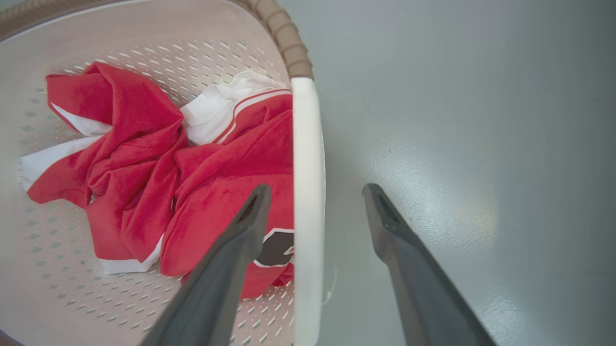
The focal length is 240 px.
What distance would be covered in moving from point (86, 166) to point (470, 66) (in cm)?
34.5

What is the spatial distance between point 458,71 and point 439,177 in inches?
3.50

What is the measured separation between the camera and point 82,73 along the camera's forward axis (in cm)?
18.9

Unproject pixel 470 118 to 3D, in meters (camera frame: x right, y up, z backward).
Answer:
(0.134, 0.043, -0.191)

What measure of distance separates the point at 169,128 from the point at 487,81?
0.281 meters

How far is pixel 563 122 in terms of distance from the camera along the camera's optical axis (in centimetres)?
17.9

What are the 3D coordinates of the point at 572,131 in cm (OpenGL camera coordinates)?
(21.0, 3.2, -17.8)

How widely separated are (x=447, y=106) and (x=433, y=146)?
3.5 cm

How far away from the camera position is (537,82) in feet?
0.600

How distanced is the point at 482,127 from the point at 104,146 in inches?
12.56

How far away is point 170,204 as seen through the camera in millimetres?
224

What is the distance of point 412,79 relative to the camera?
198 millimetres

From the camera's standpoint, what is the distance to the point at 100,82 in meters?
0.191

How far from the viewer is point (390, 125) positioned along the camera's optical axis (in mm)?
201

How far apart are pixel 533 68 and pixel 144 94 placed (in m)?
0.328

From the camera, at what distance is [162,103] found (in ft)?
0.704

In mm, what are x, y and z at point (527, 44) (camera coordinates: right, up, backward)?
(180, 104, -185)

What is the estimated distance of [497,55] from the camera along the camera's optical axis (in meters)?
0.188
